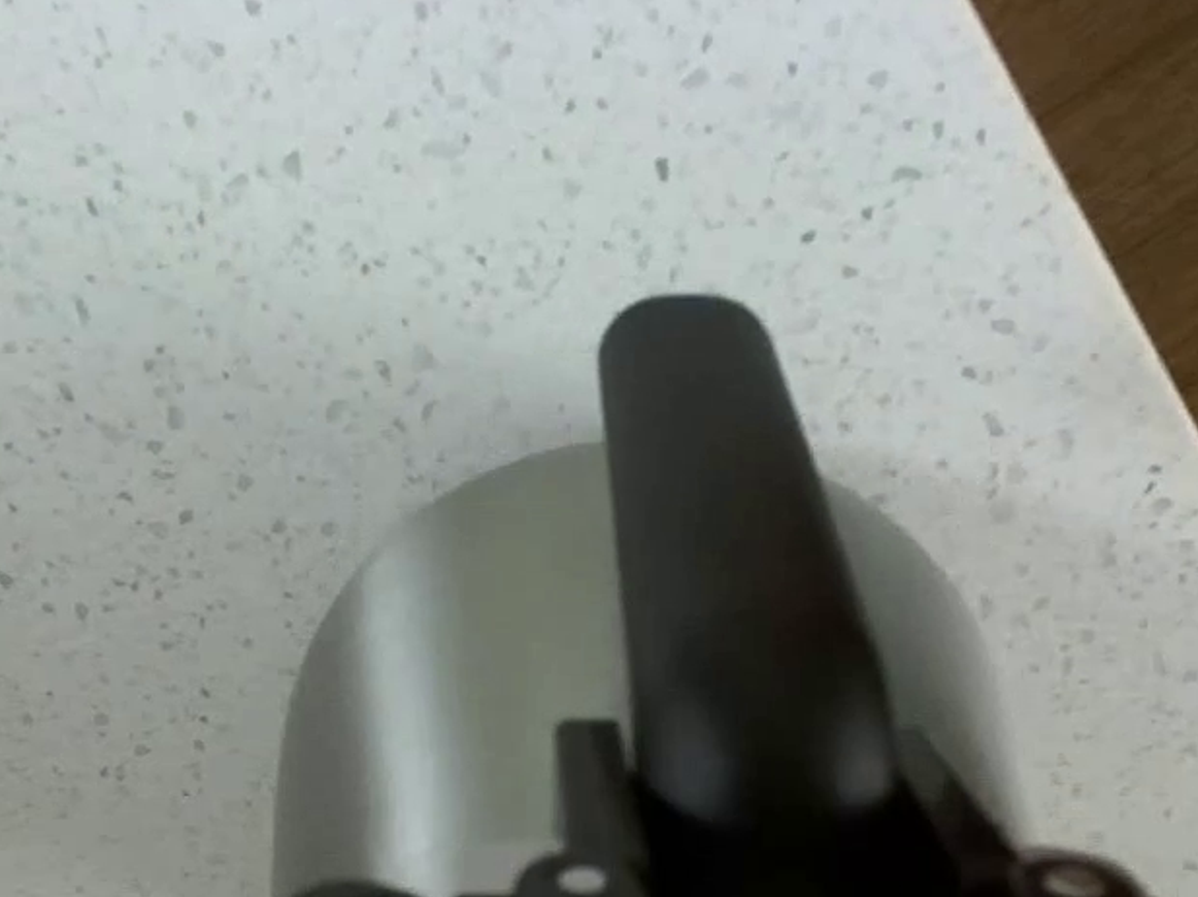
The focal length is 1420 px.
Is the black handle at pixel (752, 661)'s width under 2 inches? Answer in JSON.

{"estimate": true}

